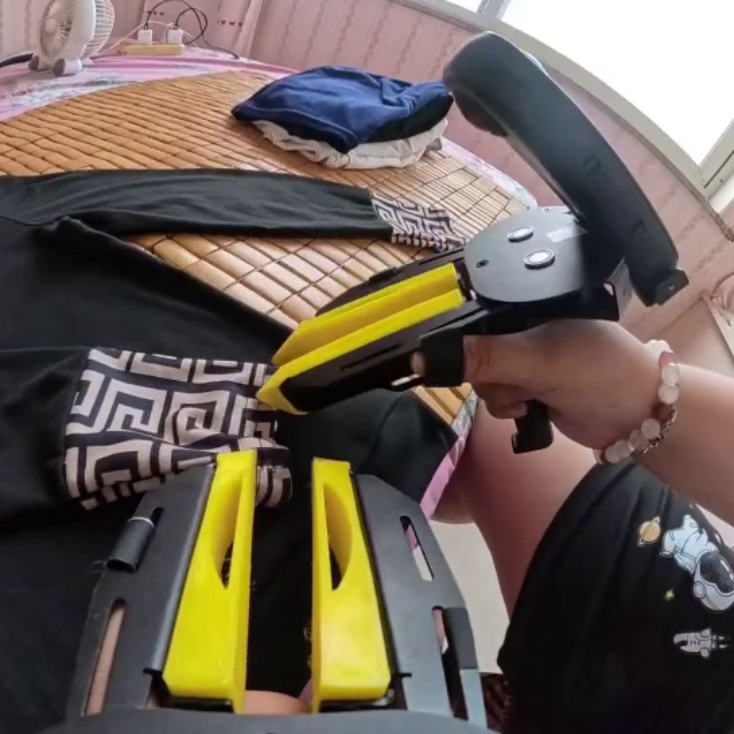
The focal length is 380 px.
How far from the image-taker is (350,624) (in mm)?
62

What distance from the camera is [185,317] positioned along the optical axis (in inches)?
9.85

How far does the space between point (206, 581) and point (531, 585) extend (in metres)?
0.264

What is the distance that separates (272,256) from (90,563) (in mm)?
284

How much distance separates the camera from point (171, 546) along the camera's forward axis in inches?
2.75

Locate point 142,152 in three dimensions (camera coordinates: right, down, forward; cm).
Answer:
(-26.7, -29.5, 40.2)

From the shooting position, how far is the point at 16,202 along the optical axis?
0.267m

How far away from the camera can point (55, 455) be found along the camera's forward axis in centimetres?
14.9

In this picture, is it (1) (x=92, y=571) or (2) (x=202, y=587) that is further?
(1) (x=92, y=571)

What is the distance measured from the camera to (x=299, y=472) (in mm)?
202

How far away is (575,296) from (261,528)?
6.67 inches

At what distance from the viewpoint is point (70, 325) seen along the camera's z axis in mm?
210

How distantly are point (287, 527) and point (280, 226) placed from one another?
0.282 metres

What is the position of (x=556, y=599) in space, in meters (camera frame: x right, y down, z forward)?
(0.143, 0.152, 0.219)

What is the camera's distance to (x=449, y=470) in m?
0.310

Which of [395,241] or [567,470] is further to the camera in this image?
[395,241]

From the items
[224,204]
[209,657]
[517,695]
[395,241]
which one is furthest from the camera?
[395,241]

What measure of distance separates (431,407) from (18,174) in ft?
1.739

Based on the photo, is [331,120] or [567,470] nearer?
[567,470]

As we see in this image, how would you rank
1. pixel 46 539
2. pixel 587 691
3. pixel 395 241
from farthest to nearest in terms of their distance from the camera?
pixel 395 241, pixel 587 691, pixel 46 539

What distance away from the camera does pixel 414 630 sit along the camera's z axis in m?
0.062

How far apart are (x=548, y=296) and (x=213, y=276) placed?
0.252 m

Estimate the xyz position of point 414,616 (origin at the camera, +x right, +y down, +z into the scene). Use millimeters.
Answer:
(12, 49, 66)
